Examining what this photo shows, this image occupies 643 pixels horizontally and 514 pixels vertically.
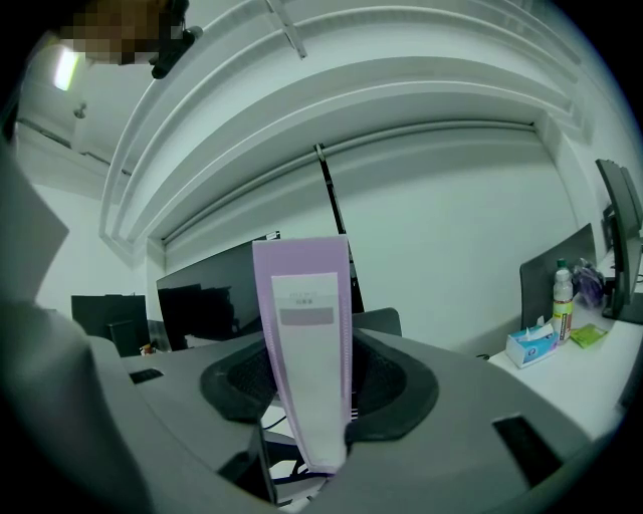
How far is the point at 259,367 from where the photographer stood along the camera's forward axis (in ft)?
0.225

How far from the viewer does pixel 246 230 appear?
2.777ft

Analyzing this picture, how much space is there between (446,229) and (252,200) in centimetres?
102.3

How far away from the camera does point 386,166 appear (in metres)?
0.631

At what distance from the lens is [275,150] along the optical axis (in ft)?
2.232

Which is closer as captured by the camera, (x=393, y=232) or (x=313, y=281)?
(x=313, y=281)

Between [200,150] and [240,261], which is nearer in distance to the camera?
[240,261]

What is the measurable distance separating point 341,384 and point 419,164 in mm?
852

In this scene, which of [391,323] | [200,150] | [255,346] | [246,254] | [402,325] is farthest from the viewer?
[200,150]

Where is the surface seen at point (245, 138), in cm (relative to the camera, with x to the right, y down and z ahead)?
(-43.3, -67.6, 70.7)

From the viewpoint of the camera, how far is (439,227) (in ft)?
1.787

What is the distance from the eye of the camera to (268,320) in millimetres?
73

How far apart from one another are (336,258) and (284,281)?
2.8cm

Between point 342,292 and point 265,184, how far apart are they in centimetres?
93.4

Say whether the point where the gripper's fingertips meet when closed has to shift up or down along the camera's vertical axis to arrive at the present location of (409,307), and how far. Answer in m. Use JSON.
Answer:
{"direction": "down", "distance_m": 0.172}

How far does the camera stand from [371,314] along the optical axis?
34.2cm

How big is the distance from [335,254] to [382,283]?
0.601 metres

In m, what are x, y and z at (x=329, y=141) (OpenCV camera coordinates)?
(0.047, -0.589, 0.686)

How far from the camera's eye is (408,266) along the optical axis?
0.576 metres

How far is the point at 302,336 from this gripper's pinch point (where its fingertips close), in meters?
0.035

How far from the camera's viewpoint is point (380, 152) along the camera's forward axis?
25.34 inches

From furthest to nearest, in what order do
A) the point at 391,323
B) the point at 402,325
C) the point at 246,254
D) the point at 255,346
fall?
the point at 402,325 > the point at 391,323 > the point at 246,254 > the point at 255,346

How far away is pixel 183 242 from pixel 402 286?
5.460 feet

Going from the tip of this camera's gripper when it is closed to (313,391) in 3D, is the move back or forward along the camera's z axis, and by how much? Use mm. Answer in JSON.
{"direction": "back", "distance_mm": 33}

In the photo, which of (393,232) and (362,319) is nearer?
(362,319)

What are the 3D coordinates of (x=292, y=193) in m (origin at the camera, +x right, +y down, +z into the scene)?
(-0.144, -0.322, 0.769)

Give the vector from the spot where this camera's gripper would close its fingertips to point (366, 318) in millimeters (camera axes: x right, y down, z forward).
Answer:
(119, 105, 237)
